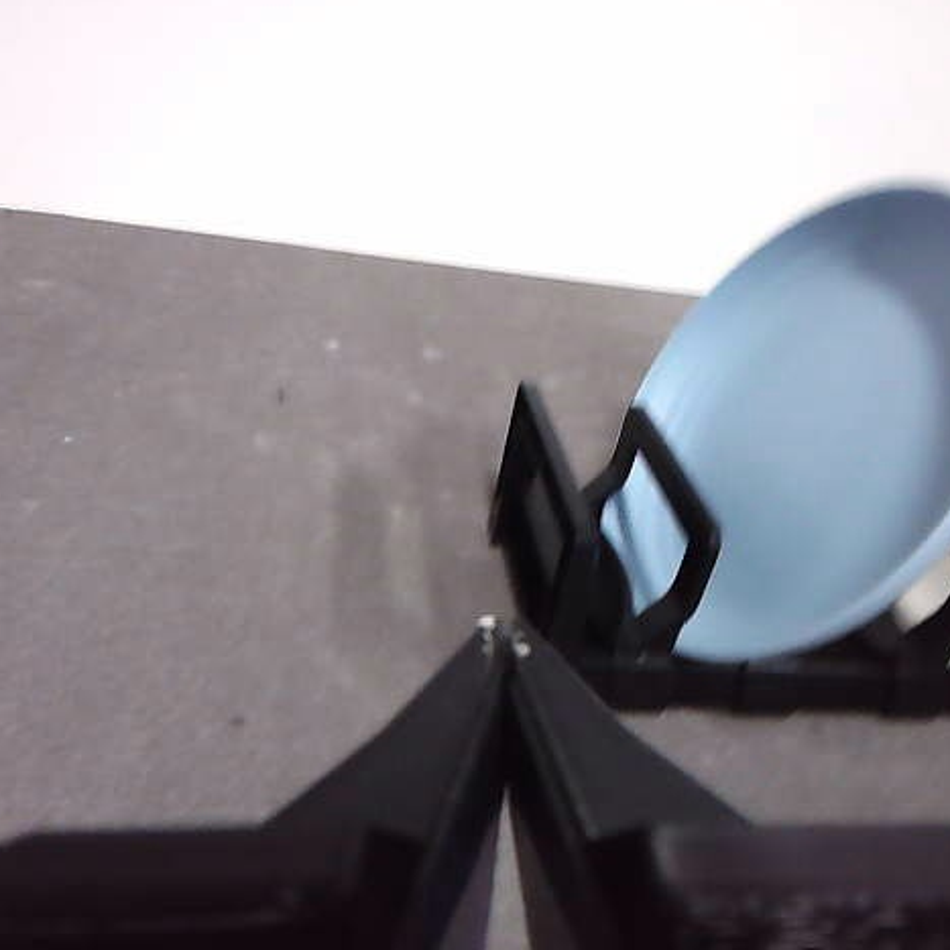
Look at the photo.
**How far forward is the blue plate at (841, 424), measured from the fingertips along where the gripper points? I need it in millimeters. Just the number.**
232

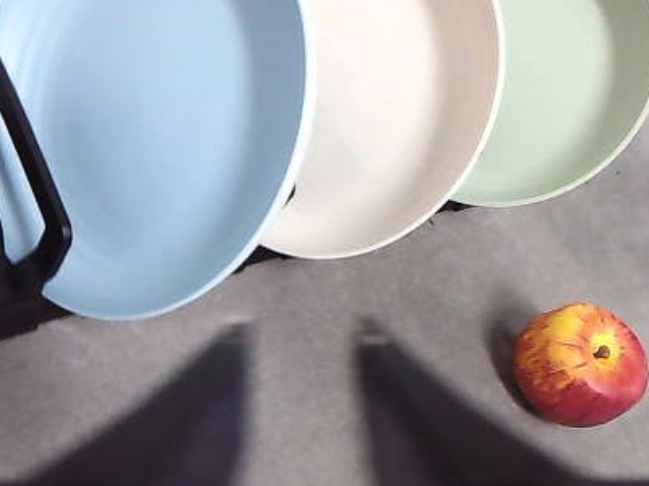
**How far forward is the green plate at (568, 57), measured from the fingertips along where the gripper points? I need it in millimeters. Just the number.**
390

